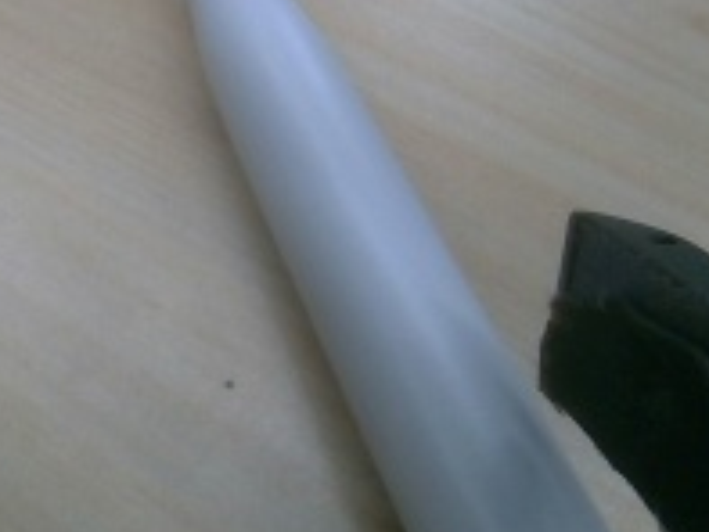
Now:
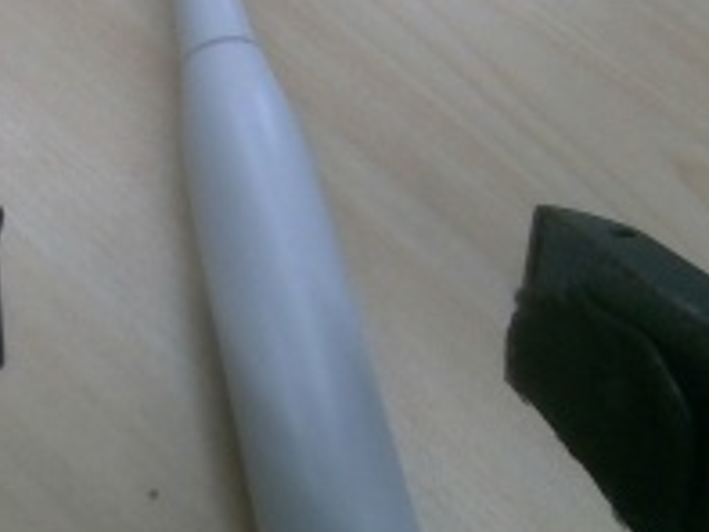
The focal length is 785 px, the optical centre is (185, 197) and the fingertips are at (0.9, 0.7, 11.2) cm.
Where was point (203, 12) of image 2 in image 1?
out of view
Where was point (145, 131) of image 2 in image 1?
[166, 66]
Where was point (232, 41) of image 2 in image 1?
out of view
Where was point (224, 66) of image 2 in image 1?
out of view
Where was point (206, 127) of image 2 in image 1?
[221, 34]
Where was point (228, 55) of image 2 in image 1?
out of view
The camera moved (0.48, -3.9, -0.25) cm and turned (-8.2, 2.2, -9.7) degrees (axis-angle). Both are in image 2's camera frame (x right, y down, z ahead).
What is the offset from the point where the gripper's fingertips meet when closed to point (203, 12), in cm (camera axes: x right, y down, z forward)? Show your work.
Same point in image 1: out of view, so can't triangulate
Depth ≈ 16.4 cm
Right of the camera = (x − centre x) × depth ÷ focal length = (203 − 185) × 16.4 ÷ 785 = 0.4 cm
Down from the camera = (y − centre y) × depth ÷ focal length = (12 − 197) × 16.4 ÷ 785 = -3.9 cm
From the fingertips = (right, down, depth) − fingertips = (0.4, -3.9, 16.4) − (0.9, 0.7, 11.2) = (-0.5, -4.6, 5.2) cm
Would closing now pinch that exact spot? no
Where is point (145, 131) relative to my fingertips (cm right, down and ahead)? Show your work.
Same point in image 1: (166, 66)
Lens distortion: small
With the camera's turn undone = (166, 66) rotated by (8.2, -2.2, 9.7) degrees = (168, -57)
Parallax in y = -57 − 131 = -188 px
Pixels from centre = -57 − 197 = -254 px
Depth = (focal length × move down − pixels from centre × move ahead) ÷ parallax = (785 × (-3.9) − (-254) × (-0.25)) ÷ (-188) = (-3061.5 − 63.5) ÷ (-188) = -3125 ÷ (-188) = 16.6 cm
Right of the camera = (x − centre x) × depth ÷ focal length = (145 − 185) × 16.6 ÷ 785 = -0.8 cm
Down from the camera = (y − centre y) × depth ÷ focal length = (131 − 197) × 16.6 ÷ 785 = -1.4 cm
From the fingertips = (right, down, depth) − fingertips = (-0.8, -1.4, 16.6) − (0.9, 0.7, 11.2) = (-1.7, -2.1, 5.4) cm
Would closing now pinch that exact spot? no
